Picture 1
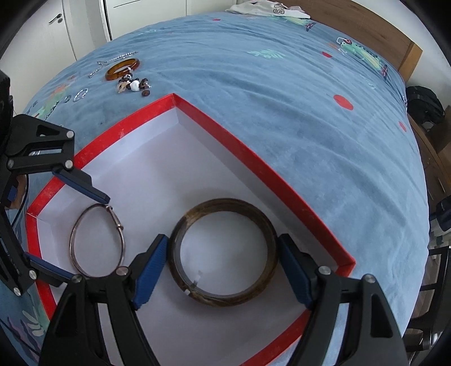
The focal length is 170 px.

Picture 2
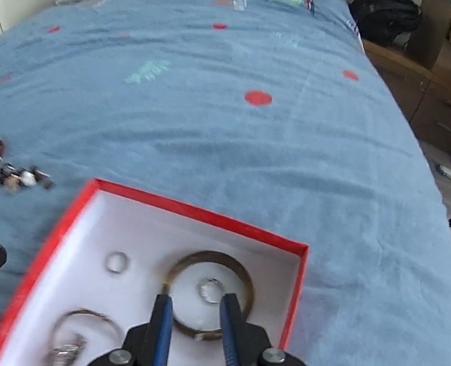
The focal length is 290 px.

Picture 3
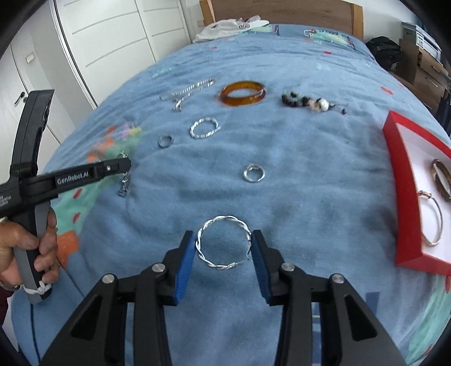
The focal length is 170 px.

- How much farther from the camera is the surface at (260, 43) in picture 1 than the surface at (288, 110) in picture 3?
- 12.3 cm
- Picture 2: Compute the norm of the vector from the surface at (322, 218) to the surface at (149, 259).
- about 17.7 cm
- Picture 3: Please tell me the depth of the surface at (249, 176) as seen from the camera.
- about 16.1 cm
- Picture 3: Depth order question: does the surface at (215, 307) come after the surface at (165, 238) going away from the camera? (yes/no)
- no
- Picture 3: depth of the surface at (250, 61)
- about 37.1 cm
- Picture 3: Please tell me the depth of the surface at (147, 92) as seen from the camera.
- about 35.5 cm
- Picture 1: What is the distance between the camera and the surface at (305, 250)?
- about 11.3 cm
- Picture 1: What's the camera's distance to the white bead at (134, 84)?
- about 18.7 cm
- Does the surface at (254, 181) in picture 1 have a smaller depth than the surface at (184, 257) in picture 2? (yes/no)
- yes
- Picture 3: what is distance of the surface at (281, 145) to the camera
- about 17.2 cm
